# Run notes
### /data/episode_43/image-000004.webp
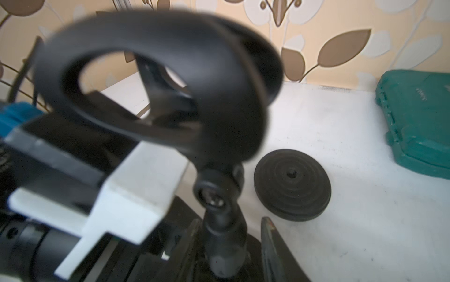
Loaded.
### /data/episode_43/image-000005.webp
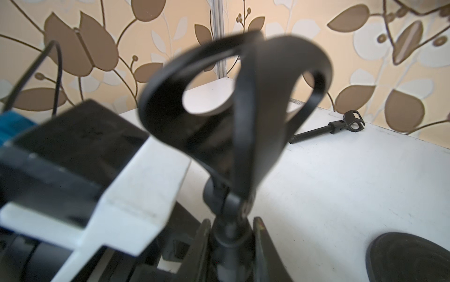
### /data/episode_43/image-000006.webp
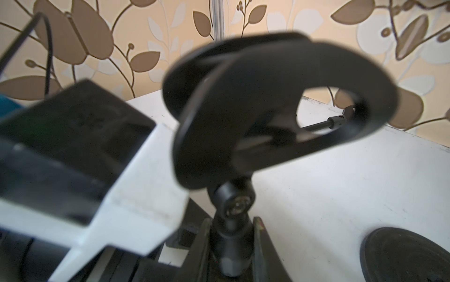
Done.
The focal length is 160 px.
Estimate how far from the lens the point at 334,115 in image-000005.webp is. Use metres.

0.453

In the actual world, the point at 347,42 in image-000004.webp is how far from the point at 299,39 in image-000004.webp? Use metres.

0.117

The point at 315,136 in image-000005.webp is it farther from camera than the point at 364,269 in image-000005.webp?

yes

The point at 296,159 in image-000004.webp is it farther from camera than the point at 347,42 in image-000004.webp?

no

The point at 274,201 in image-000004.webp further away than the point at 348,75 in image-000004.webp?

no

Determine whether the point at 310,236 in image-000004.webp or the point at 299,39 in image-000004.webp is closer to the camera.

point at 310,236 in image-000004.webp

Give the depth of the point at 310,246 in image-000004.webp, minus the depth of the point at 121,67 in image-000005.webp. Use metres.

-0.320

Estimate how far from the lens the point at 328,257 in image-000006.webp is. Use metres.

0.196

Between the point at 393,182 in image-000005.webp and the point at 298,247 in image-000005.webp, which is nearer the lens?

point at 298,247 in image-000005.webp

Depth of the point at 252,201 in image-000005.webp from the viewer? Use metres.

0.069

